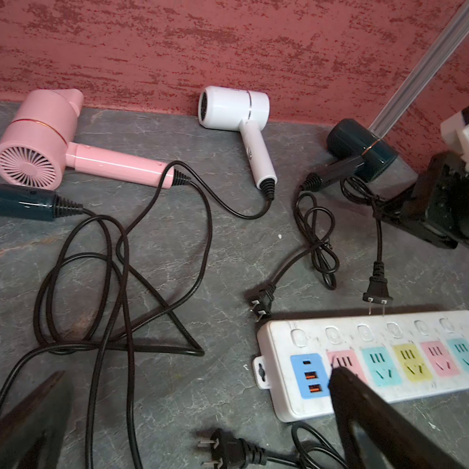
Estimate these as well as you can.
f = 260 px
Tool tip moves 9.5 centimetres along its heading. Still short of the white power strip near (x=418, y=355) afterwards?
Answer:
yes
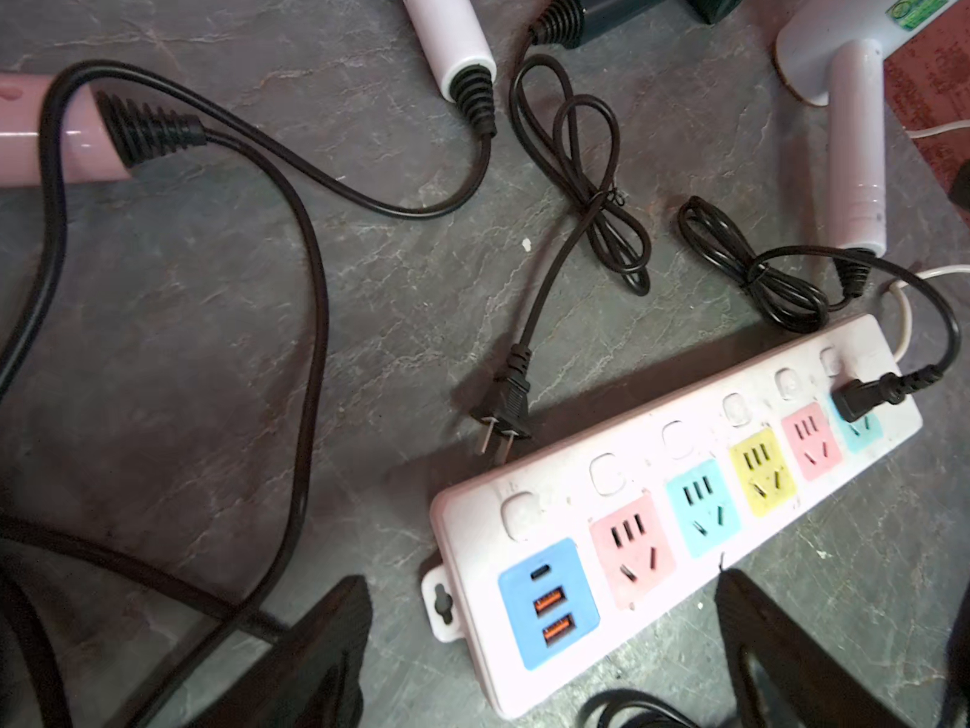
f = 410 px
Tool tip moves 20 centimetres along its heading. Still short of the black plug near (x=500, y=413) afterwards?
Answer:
no
